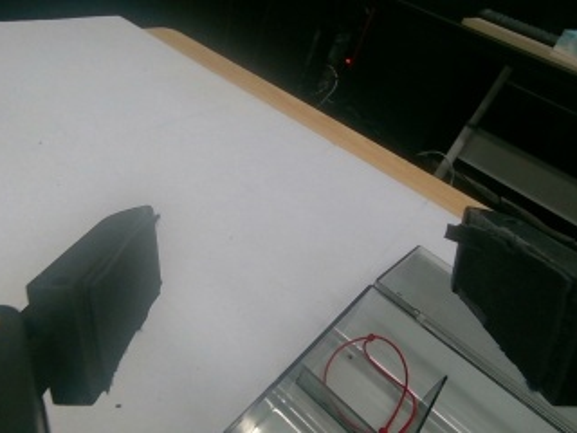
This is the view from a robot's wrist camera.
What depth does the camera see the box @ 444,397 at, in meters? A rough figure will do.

0.23 meters

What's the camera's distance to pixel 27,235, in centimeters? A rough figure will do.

24 centimeters

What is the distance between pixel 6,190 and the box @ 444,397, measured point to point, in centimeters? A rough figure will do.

31 centimeters

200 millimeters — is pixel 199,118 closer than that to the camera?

no

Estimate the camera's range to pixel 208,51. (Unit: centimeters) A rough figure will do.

61 centimeters

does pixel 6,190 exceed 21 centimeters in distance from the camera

yes

